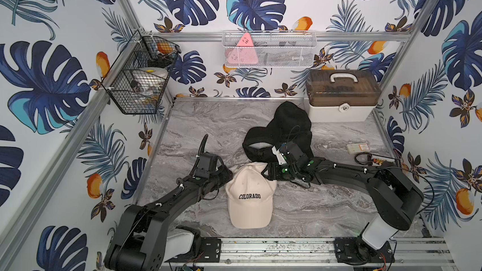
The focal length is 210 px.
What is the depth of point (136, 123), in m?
0.958
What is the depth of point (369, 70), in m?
1.096
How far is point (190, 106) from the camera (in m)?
1.210
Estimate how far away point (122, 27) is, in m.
0.853
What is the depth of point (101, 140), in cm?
73.7
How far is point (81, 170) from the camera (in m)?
0.659
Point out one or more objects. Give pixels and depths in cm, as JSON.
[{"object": "pink triangle card", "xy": [245, 52], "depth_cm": 89.1}, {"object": "black wire basket", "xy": [136, 85], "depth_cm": 85.8}, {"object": "brown lid storage box", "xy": [353, 95], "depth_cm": 104.5}]
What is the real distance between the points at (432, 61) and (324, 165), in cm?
61.3
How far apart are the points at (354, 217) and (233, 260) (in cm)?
48.4
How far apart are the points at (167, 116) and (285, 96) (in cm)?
69.2
